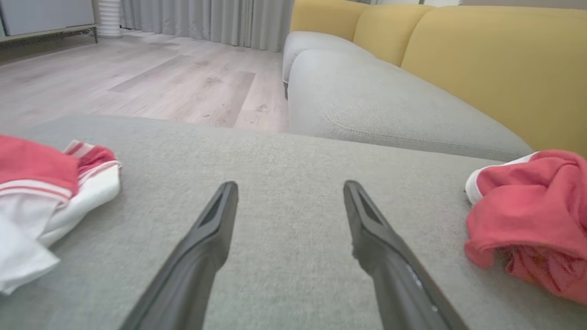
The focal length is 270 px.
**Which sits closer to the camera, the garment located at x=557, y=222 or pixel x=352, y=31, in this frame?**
The garment located at x=557, y=222

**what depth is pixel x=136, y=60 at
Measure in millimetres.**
Around 2036 millimetres

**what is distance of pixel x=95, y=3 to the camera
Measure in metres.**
Around 2.211 metres

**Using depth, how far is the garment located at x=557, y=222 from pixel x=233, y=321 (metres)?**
Around 0.201 metres

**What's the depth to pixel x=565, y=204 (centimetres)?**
Around 16.3 centimetres

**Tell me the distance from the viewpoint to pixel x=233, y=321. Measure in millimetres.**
Around 144 millimetres

